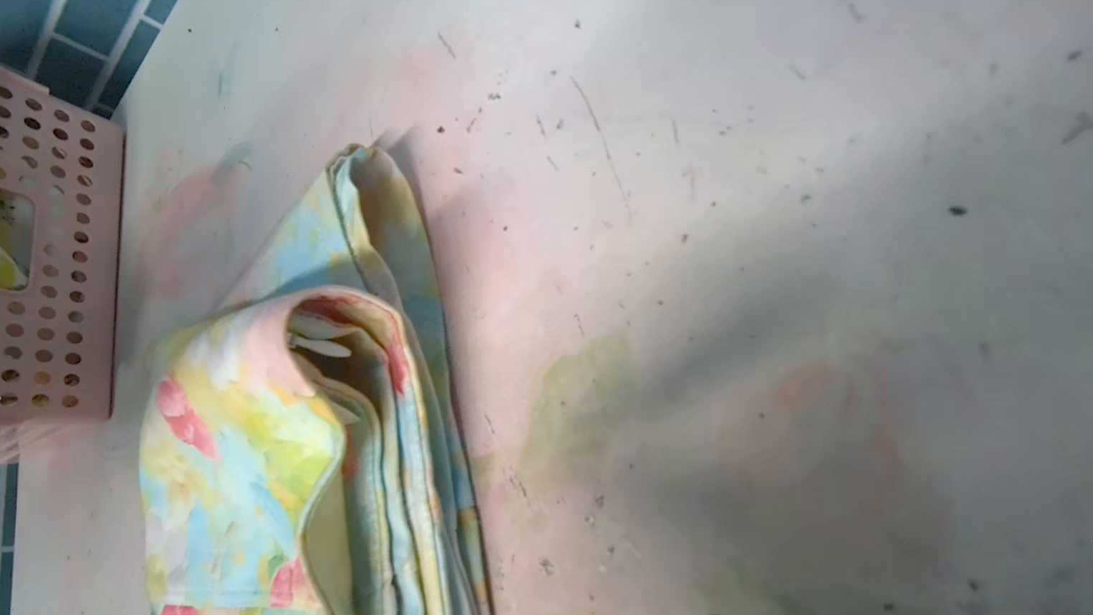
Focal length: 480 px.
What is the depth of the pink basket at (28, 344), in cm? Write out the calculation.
Real span ≈ 23.7 cm
Edge pixels: (26, 420), (42, 87)
Apparent span = √((42 - 26)² + (420 - 87)²) = 333 px
Distance from the camera = focal length × real span / apparent span = 480 × 23.7 / 333 = 34.2 cm
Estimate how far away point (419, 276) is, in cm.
17.5
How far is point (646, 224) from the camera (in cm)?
13.1
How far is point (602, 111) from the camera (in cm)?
14.2
